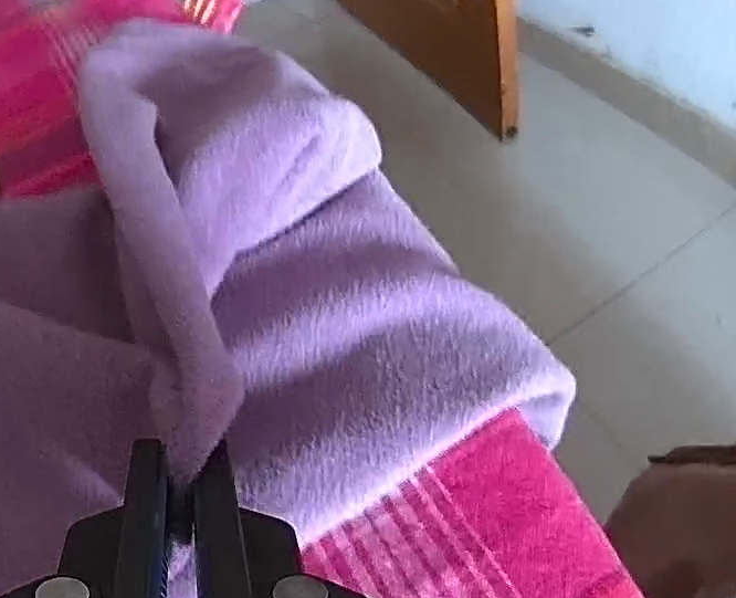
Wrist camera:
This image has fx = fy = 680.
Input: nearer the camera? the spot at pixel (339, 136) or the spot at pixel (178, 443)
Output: spot at pixel (178, 443)
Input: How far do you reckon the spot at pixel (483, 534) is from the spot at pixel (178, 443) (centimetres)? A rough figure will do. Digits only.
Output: 6
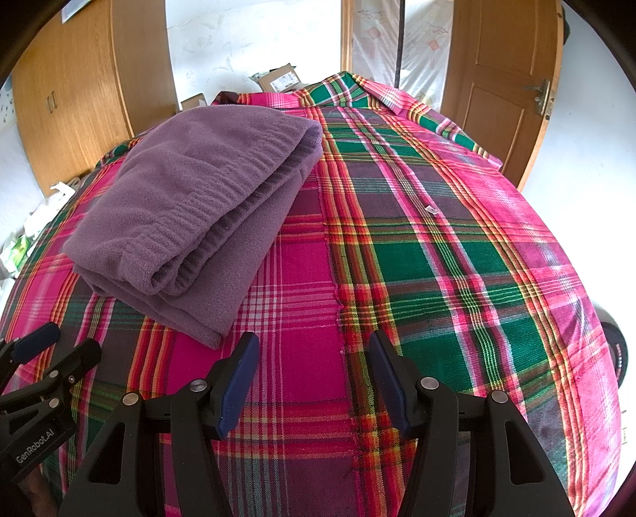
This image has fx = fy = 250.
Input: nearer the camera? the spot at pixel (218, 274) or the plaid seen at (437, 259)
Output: spot at pixel (218, 274)
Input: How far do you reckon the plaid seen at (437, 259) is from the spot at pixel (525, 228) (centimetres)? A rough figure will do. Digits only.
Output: 15
